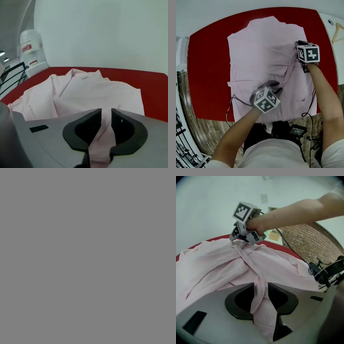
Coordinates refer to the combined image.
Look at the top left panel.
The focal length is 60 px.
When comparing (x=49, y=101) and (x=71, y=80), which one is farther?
(x=71, y=80)

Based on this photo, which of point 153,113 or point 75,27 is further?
point 75,27

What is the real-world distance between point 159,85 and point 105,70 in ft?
0.997

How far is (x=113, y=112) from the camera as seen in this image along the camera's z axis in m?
0.089

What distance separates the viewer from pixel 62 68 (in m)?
0.590

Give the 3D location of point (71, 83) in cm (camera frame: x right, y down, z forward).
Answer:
(-5.6, -0.1, 30.0)

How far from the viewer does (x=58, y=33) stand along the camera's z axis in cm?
48.5

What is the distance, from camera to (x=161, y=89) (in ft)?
0.358

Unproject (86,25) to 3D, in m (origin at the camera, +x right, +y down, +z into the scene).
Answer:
(-0.015, -0.383, 0.319)

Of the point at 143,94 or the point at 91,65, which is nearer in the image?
the point at 143,94

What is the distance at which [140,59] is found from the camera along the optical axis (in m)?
0.232

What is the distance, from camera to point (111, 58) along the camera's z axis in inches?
13.24

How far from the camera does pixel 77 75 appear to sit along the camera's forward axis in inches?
14.02

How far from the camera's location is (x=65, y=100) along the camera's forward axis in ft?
0.664

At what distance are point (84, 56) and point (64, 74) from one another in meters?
0.196

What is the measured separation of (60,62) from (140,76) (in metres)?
0.711

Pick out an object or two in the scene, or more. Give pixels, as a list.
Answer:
- white container (30, 49)

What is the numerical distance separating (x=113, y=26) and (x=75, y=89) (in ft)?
1.265
